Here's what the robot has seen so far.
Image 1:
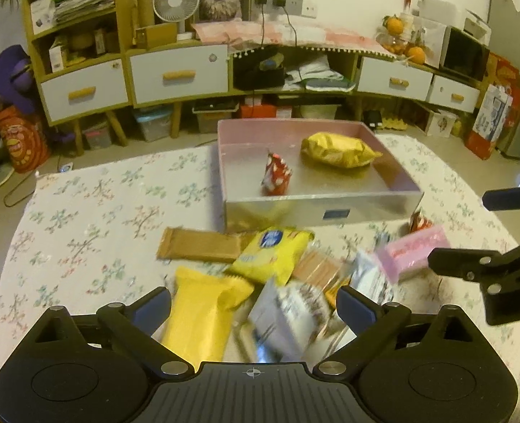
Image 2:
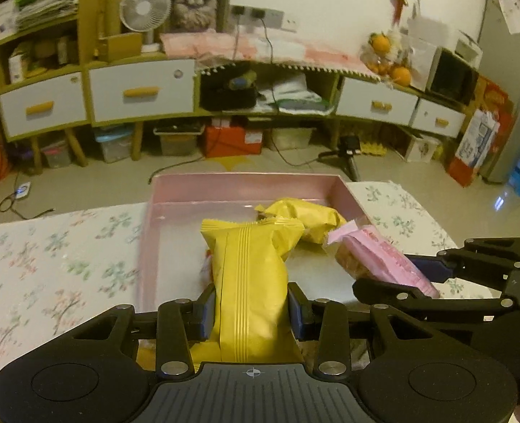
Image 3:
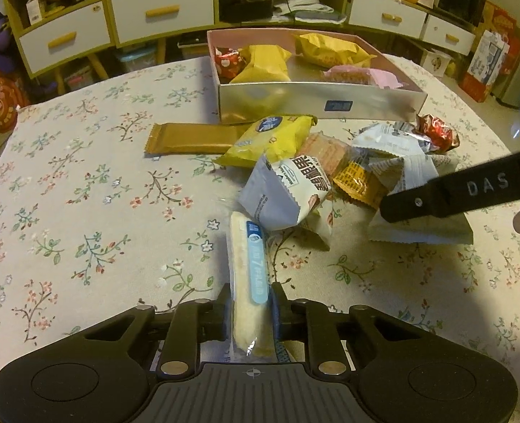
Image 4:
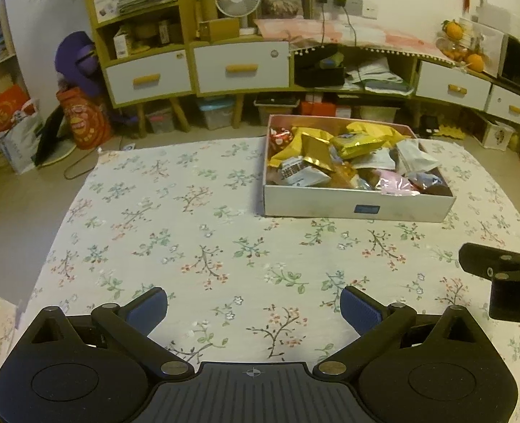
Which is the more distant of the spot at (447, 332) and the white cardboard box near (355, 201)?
the white cardboard box near (355, 201)
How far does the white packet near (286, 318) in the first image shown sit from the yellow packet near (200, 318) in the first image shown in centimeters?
6.7cm
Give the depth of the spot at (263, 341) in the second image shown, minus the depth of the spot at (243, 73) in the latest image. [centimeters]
-85.3cm
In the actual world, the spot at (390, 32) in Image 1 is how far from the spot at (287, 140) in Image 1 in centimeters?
124.2cm
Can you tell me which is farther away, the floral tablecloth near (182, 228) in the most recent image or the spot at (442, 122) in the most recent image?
the spot at (442, 122) in the most recent image
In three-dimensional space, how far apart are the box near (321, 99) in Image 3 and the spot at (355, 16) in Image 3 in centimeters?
103.4cm
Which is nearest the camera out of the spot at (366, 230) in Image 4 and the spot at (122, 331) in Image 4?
the spot at (122, 331) in Image 4
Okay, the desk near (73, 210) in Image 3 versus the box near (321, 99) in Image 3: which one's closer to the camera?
the desk
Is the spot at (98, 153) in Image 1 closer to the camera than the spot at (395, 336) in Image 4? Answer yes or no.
no
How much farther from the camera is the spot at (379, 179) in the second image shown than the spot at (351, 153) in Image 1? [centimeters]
77.1cm
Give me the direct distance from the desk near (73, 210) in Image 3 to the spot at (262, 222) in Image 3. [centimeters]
18.0cm
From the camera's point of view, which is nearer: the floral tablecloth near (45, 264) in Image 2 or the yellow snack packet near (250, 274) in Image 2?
the yellow snack packet
